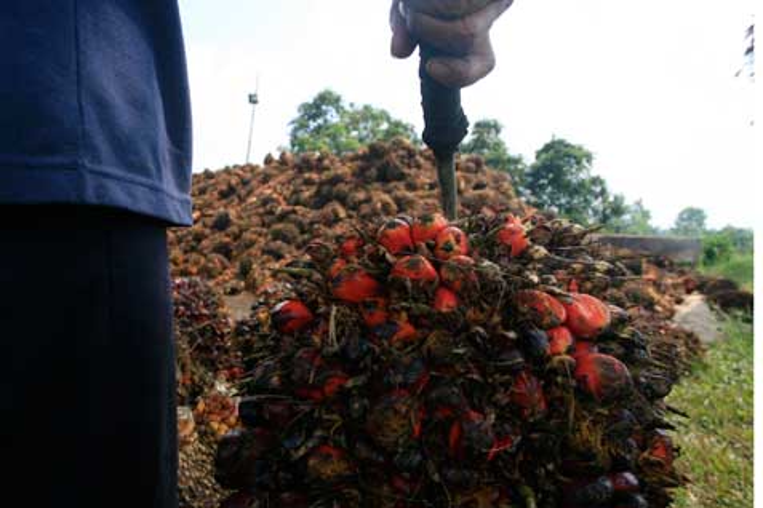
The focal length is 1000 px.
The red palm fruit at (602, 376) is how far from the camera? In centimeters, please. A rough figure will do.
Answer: Approximately 66 centimeters
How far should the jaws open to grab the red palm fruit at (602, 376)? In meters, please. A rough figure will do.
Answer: Approximately 0.03 meters
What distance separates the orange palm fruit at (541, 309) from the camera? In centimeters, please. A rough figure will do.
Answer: Approximately 67 centimeters
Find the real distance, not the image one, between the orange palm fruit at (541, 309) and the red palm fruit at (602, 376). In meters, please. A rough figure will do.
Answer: Approximately 0.06 meters
